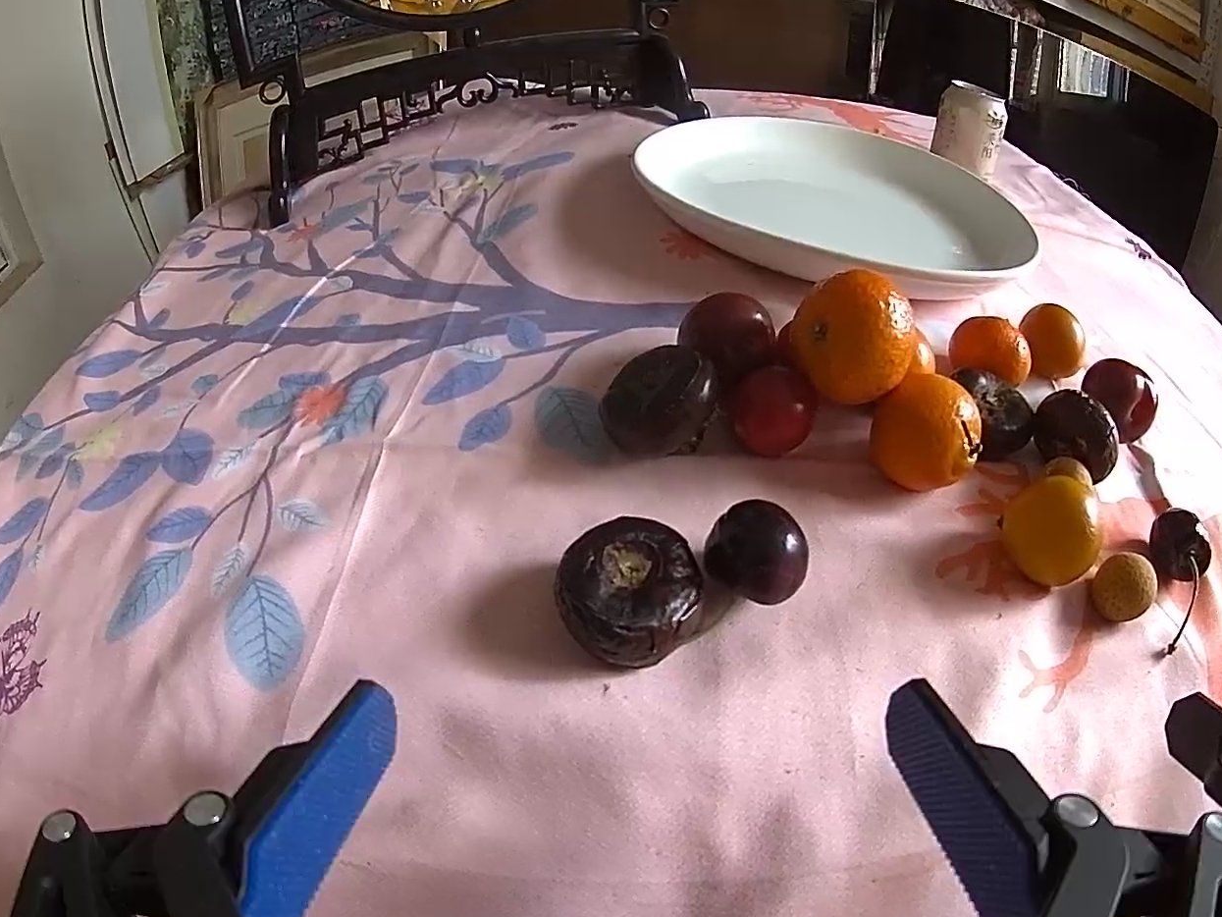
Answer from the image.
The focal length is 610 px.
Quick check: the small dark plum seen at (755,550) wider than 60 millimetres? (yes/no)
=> No.
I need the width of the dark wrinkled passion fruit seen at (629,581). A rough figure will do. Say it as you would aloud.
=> Thirty-eight millimetres.
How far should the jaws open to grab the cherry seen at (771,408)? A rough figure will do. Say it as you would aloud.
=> Thirty-one millimetres.
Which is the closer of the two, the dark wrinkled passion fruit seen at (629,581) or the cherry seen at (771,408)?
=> The dark wrinkled passion fruit.
